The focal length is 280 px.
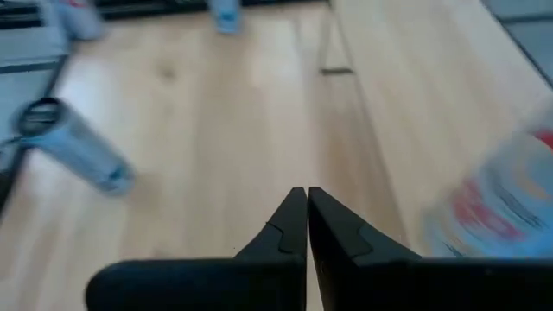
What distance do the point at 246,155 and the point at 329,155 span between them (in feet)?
0.43

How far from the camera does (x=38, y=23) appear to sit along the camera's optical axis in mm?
648

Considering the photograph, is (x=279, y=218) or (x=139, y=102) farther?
(x=139, y=102)

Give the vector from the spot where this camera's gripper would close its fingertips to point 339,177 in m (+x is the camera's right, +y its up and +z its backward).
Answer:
(0.084, -0.014, -0.311)

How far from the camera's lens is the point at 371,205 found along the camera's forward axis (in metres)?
0.40

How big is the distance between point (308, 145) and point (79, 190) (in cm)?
36.2

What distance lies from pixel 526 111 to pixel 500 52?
0.10m

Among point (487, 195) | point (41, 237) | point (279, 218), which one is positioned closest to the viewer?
point (279, 218)

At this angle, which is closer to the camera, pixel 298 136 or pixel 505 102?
pixel 505 102

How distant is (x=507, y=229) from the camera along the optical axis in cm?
15.0

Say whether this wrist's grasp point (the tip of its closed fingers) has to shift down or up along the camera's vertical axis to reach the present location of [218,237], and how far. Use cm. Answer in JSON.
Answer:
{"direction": "down", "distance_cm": 9.3}

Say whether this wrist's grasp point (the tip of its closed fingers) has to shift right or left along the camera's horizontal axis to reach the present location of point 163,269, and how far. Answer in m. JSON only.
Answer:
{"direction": "left", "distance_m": 0.025}

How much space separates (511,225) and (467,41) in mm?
301

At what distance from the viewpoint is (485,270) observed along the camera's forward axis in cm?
3.6

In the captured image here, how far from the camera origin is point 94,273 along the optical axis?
0.37m

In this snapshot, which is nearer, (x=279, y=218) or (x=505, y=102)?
(x=279, y=218)

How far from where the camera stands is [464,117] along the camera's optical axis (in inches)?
11.38

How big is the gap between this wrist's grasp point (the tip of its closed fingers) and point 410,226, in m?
0.17

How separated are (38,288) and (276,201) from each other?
1.076 feet

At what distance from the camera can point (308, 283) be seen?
0.35 metres

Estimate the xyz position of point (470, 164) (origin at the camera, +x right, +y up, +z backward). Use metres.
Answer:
(0.182, -0.009, -0.261)

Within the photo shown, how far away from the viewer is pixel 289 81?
524 mm

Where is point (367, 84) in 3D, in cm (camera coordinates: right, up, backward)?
(10.5, 8.1, -32.0)

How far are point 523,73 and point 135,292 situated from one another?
42.7 cm

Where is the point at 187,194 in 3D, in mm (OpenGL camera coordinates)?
(-131, -58, -417)

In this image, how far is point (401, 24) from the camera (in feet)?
1.23

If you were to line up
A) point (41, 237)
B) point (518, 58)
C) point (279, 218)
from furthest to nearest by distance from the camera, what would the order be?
1. point (41, 237)
2. point (518, 58)
3. point (279, 218)
